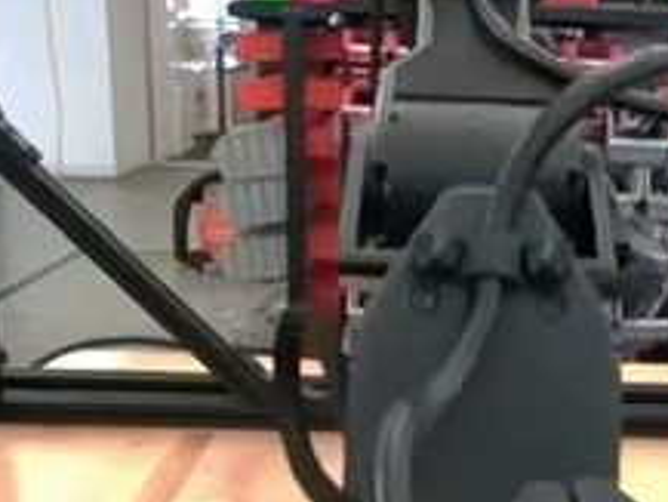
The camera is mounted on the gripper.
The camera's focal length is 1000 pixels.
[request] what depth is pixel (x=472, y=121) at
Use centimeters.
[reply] about 29.7 centimeters
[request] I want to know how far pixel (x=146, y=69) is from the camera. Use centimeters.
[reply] about 514.1 centimeters
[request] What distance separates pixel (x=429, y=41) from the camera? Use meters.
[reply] about 0.329 meters
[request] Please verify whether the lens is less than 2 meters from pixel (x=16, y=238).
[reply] no
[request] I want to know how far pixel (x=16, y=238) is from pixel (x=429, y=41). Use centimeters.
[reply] about 361.8 centimeters
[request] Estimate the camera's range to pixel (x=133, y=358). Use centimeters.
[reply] about 86.8 centimeters
